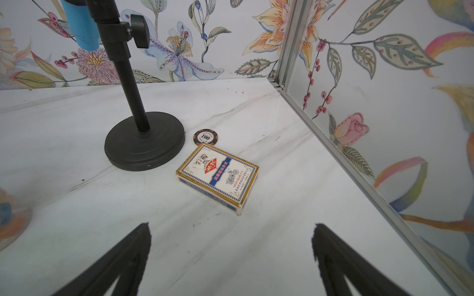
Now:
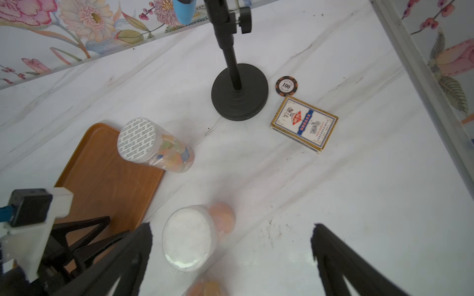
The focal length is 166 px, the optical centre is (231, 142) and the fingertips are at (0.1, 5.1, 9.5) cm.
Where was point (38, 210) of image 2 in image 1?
out of view
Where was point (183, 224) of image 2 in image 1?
out of view
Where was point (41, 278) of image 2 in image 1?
out of view
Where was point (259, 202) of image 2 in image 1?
out of view
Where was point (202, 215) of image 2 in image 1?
out of view
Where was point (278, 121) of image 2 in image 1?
[186, 168]
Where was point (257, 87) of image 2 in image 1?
[168, 131]
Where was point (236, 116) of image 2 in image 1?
[131, 162]
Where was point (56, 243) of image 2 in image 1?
out of view
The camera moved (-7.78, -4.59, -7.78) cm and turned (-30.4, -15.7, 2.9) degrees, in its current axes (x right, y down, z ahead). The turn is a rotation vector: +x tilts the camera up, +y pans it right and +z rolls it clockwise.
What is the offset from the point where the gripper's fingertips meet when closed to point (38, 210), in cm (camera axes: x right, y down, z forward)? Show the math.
Match in image 1: out of view, so can't triangulate
Depth by eye: about 17.3 cm
Right of the camera: about -20.2 cm
Down from the camera: about 6.7 cm
Offset = (right, down, depth) - fingertips = (-20.2, 6.7, 17.3) - (0.1, 5.1, 9.5) = (-20.3, 1.6, 7.8) cm
If I closed now, would that point be between the fingertips? no
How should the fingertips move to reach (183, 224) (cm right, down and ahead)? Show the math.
Match in image 1: out of view, so can't triangulate
Depth by eye: about 16.3 cm
Right of the camera: about -4.8 cm
Down from the camera: about 7.6 cm
Offset = (right, down, depth) - fingertips = (-4.8, 7.6, 16.3) - (0.1, 5.1, 9.5) = (-4.9, 2.5, 6.8) cm
If I closed now, would that point be between the fingertips? no
